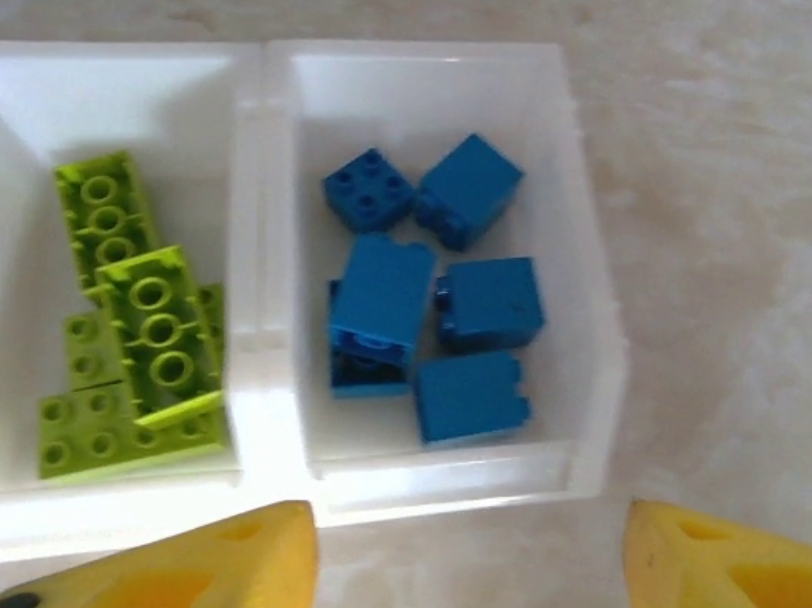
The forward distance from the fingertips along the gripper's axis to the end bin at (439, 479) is 10.3 centimetres.
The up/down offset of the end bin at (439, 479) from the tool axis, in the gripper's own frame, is 8.2 centimetres down.
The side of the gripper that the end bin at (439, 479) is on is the left.
